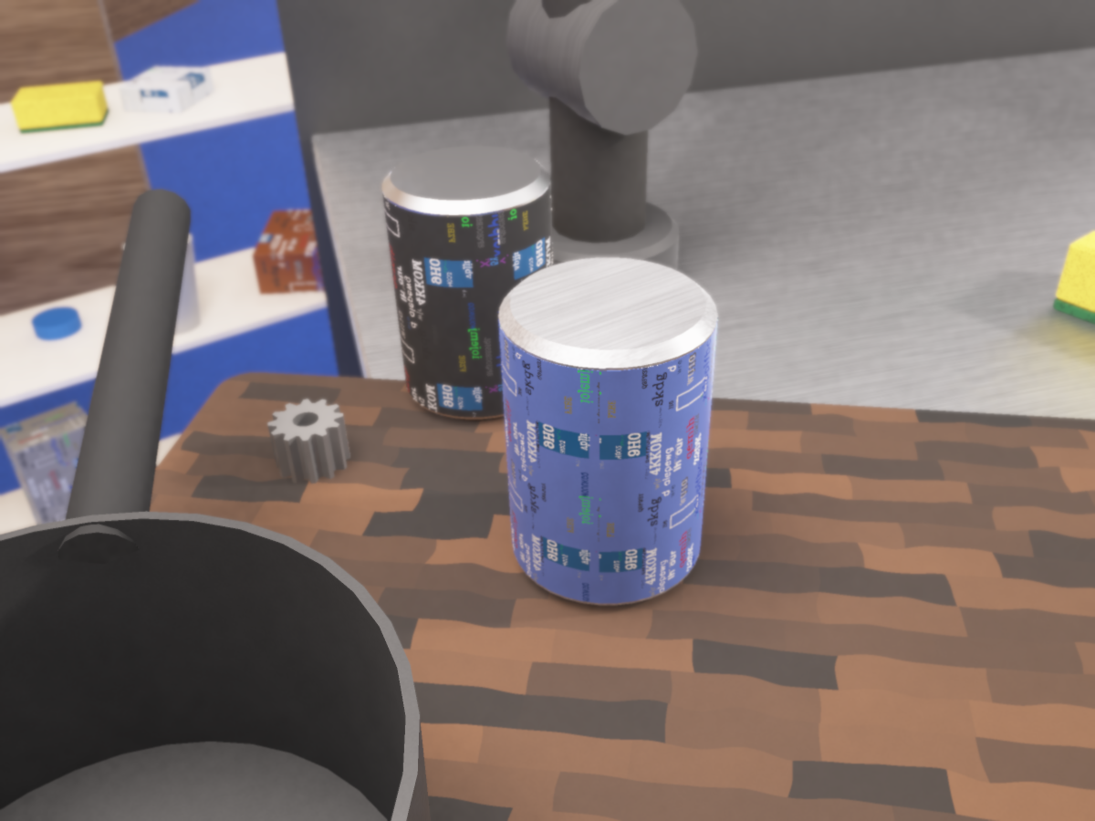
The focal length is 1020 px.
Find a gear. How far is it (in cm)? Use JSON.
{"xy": [309, 441], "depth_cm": 43.4}
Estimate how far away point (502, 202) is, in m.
0.42
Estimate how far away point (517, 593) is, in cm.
38.6
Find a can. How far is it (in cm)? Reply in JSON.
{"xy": [462, 267], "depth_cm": 43.2}
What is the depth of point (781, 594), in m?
0.38
